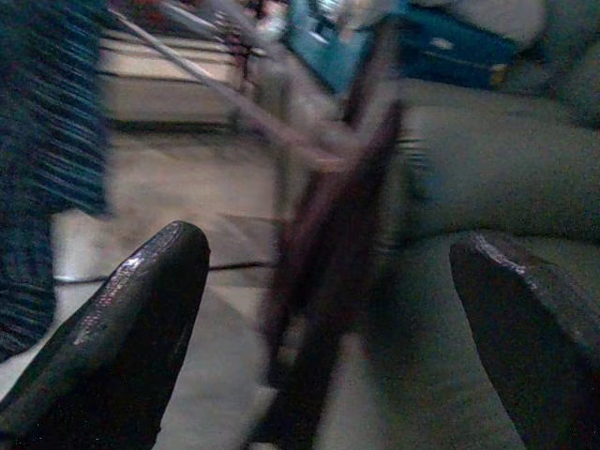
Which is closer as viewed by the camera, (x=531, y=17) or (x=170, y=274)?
(x=170, y=274)

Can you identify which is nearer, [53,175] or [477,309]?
[477,309]

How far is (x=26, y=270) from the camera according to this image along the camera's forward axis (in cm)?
34.9

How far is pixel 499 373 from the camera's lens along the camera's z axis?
0.08 meters

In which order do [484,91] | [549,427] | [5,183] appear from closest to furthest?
[549,427] < [5,183] < [484,91]

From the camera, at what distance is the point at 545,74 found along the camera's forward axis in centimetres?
91.5

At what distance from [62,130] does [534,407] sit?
385mm

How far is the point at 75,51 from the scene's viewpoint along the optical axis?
325 mm

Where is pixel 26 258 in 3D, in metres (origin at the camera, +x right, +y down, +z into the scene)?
(-0.250, 0.034, 0.346)

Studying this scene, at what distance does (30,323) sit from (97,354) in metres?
0.39

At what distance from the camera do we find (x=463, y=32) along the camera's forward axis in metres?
0.84

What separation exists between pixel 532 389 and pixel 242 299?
0.88 meters

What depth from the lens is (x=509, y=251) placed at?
3.12 inches

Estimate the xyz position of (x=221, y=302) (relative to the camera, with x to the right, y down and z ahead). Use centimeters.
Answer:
(-18.7, 19.4, 90.6)

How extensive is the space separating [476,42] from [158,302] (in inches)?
38.90

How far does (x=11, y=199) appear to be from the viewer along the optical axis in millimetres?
325

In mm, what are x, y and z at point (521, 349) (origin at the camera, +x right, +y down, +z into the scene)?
(42, 24, 71)

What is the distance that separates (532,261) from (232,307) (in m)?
0.87

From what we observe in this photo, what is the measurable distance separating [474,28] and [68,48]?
0.84 metres

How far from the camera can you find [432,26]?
829 mm

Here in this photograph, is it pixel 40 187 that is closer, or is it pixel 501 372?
pixel 501 372

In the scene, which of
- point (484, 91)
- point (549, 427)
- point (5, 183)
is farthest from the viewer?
point (484, 91)

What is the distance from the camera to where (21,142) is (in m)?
0.32
